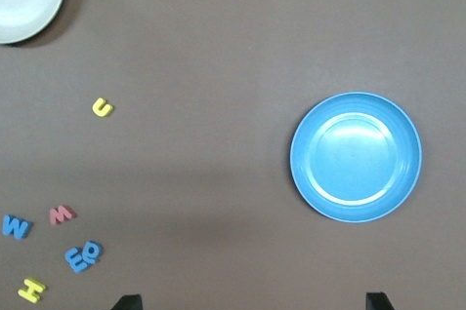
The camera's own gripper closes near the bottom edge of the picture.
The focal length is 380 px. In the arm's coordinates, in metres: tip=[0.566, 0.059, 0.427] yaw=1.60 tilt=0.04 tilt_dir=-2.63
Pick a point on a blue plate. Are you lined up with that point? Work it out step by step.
Blue plate: at (355, 160)
Spot straight below the gripper: (276, 178)
Gap right in the image ~ 0.122 m
Gap up in the image ~ 0.027 m
Image right, in the arm's axes = (cos(yaw), sin(yaw)) = (cos(1.60), sin(1.60)) = (-0.029, 1.000)
Image up, in the arm's axes = (-sin(yaw), cos(yaw)) = (-1.000, -0.029)
Move = gap right * image right + gap up * image up = 0.122 * (-0.029, 1.000) + 0.027 * (-1.000, -0.029) = (-0.031, 0.121) m
Target = tip + move = (0.566, 0.059) + (-0.031, 0.121) = (0.535, 0.180) m
Length of the move = sqrt((-0.031)**2 + 0.121**2) = 0.125 m
Lined up (within 0.02 m)? 0.125 >= 0.02, so no
